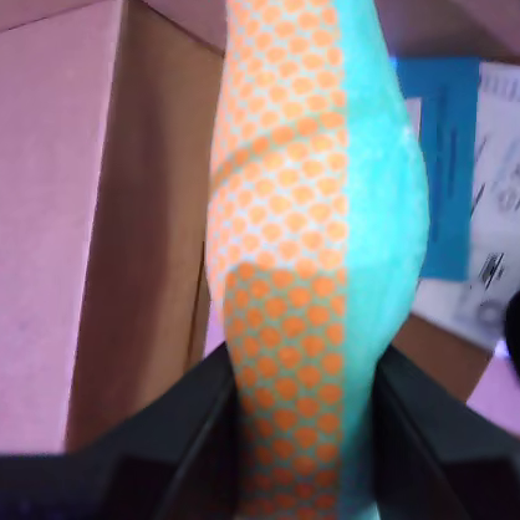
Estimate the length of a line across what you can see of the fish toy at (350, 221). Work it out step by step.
Real size ≈ 4.2 cm
Endpoints: (208, 221), (427, 221)
Size in pixels = 427 − 208 = 219 px
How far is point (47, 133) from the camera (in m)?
0.208
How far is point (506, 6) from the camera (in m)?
0.165
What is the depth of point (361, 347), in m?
0.098
